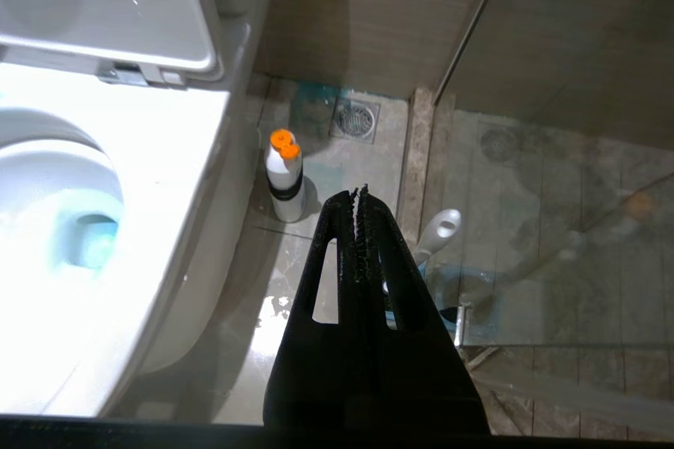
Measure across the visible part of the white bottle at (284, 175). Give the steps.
Real span: about 5.7 cm
Endpoints: (267, 177), (302, 173)
Apparent span = sqrt((302 - 267)^2 + (177 - 173)^2) = 35 px
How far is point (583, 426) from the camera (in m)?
0.711
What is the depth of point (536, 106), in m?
0.801
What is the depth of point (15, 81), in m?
0.434
